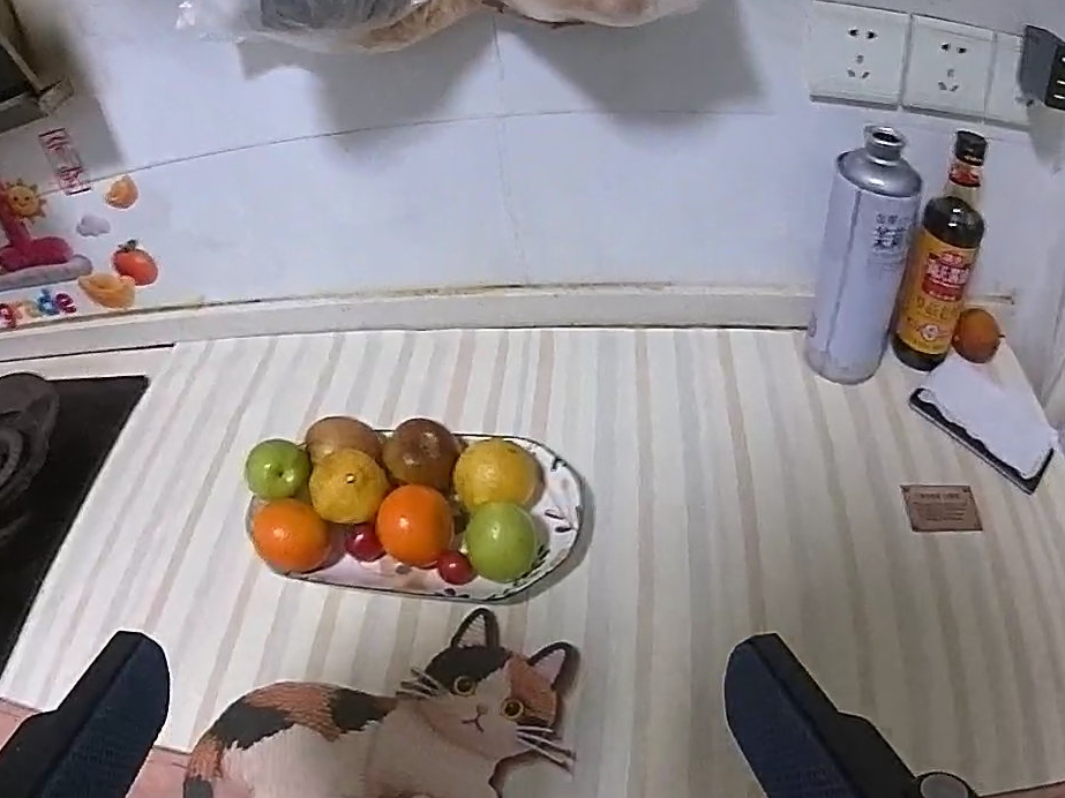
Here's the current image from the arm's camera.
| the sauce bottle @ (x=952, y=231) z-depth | 49.0 cm. |
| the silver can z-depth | 46.8 cm. |
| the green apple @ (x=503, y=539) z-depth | 49.8 cm. |
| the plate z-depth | 55.6 cm. |
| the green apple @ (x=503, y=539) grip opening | 5.3 cm. |
